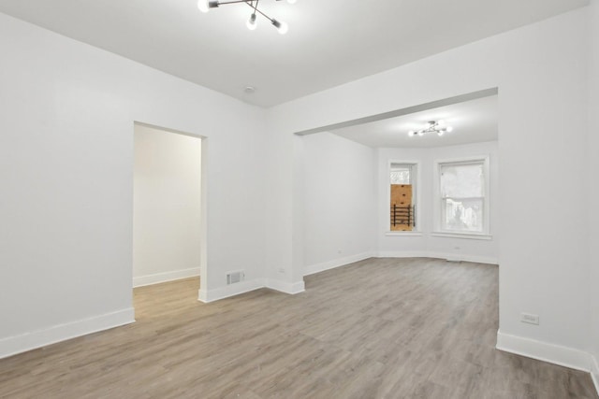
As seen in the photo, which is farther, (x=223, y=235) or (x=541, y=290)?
(x=223, y=235)

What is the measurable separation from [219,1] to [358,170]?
5.37 metres

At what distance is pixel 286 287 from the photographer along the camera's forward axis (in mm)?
4508

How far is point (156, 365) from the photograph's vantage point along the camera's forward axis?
2.39 m

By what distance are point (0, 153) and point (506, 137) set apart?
4509mm

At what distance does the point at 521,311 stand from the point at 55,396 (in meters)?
3.69

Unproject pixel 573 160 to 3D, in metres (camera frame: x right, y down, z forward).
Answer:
(2.25, -0.32, 2.42)

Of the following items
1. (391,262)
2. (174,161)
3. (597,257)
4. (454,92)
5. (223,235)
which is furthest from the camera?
(391,262)

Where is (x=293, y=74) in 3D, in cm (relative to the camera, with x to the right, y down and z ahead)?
(-8, -155, 364)

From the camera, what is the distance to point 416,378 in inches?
87.4

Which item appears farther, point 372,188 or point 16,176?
point 372,188

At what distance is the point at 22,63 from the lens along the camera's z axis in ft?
8.81

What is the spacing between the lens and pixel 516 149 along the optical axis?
2.67m

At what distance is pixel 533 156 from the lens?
2.59 metres

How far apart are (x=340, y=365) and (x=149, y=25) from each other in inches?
135

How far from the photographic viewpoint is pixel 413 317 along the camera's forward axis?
347 cm

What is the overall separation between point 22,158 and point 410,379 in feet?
12.4

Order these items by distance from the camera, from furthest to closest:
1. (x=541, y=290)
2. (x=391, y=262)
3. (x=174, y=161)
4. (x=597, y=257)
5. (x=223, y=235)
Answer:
(x=391, y=262)
(x=174, y=161)
(x=223, y=235)
(x=541, y=290)
(x=597, y=257)

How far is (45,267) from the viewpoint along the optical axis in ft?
9.04

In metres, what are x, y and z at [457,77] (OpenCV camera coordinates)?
(1.62, -1.26, 3.02)

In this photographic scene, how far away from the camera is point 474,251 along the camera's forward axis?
7016 millimetres

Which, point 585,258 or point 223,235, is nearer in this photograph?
point 585,258

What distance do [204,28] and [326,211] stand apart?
417 centimetres
